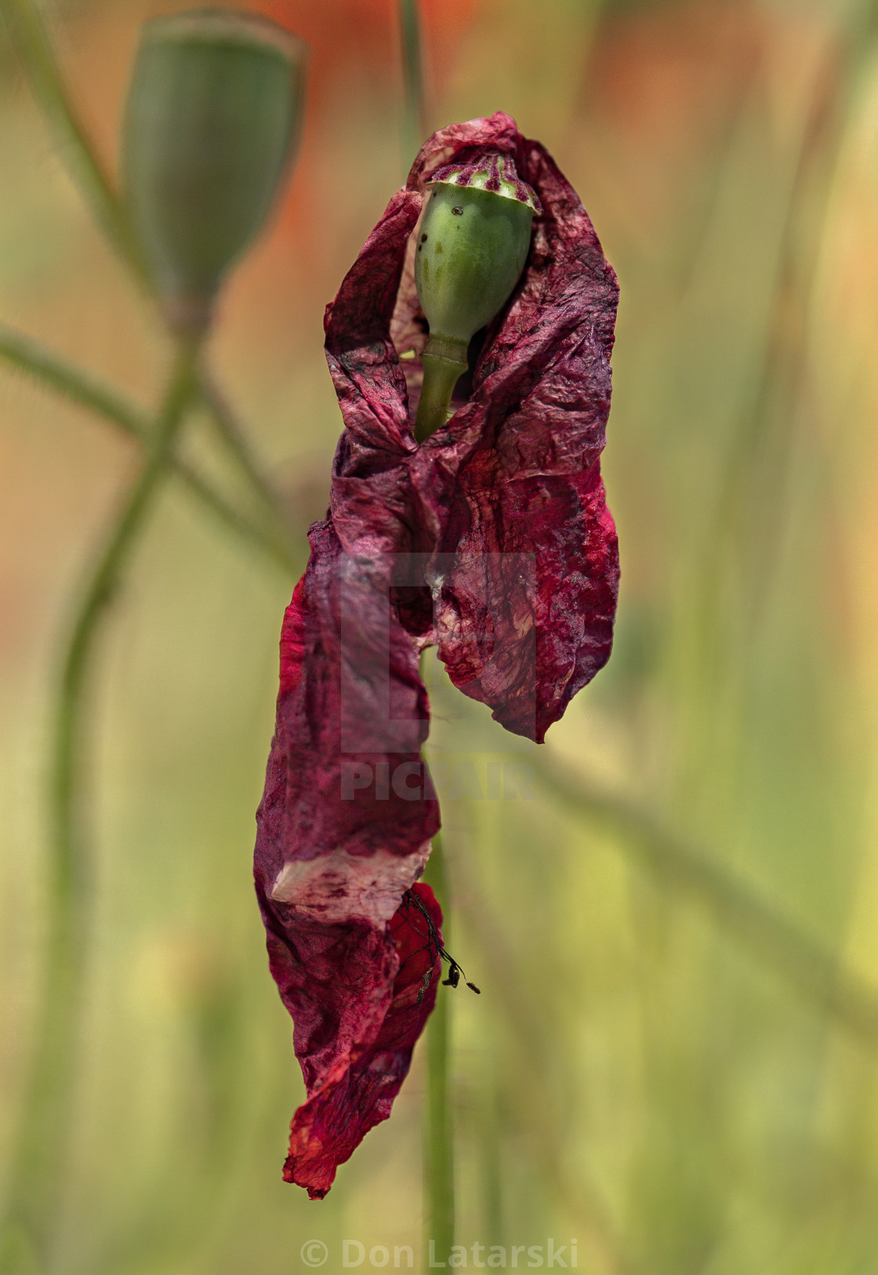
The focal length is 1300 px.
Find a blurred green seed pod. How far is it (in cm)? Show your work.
Pixel: (208, 147)
Edges: (175, 328), (231, 12)
Size in pixels = √((231 − 175)² + (328 − 12)²) = 321 px
Real size ≈ 2.0 cm
Distance from the camera = focal length × real size / size in pixels = 1300 × 2.0 / 321 = 8.1 cm
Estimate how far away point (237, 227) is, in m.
0.082
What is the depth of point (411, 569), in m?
0.055
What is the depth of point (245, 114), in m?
0.080
